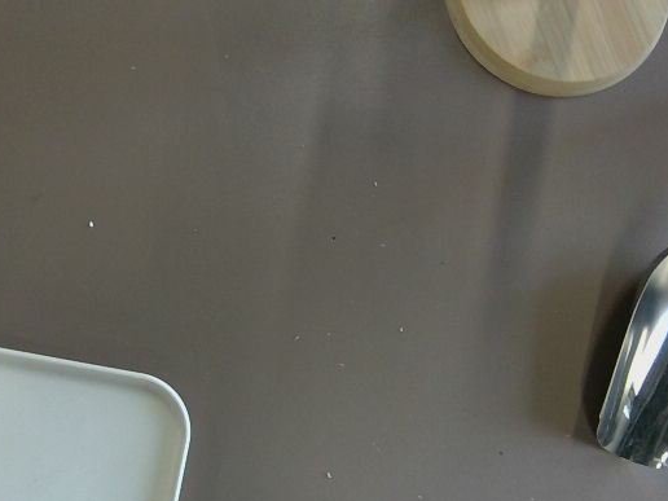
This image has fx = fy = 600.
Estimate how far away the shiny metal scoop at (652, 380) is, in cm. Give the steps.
Real span ~ 11.7 cm
Opposite edges: (652, 272), (652, 465)
Span in pixels = 465 - 272 = 193 px
Distance from the camera = focal length * real span / span in pixels = 600 * 11.7 / 193 = 36.4 cm
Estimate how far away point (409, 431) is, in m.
0.367
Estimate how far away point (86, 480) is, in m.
0.354
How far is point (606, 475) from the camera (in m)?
0.371
